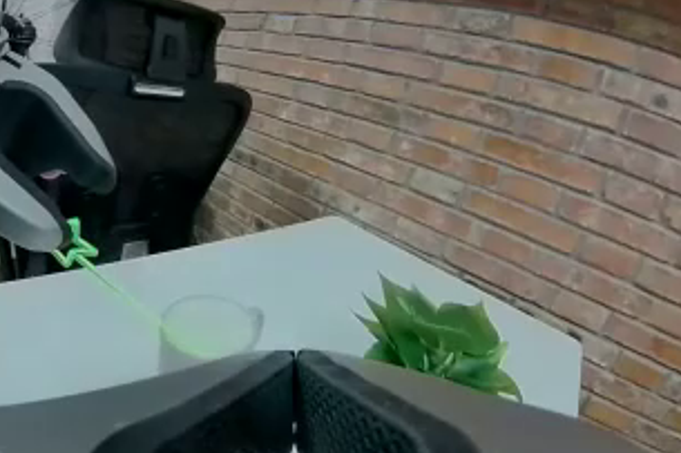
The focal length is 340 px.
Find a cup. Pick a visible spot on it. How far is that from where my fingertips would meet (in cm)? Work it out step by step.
Where the fingertips would meet: at (273, 350), depth ~ 10.7 cm
Cup: at (213, 331), depth ~ 27.4 cm
Forward = object depth - fingertip depth = 27.4 - 10.7 = 16.7 cm
Right of the fingertips ~ -6.3 cm
Down from the fingertips ~ 6.7 cm
Distance = sqrt(forward**2 + right**2 + down**2) = sqrt(16.7**2 + (-6.3)**2 + 6.7**2) = 19.1 cm
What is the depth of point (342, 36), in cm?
79.2
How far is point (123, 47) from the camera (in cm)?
54.9
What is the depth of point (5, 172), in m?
0.140
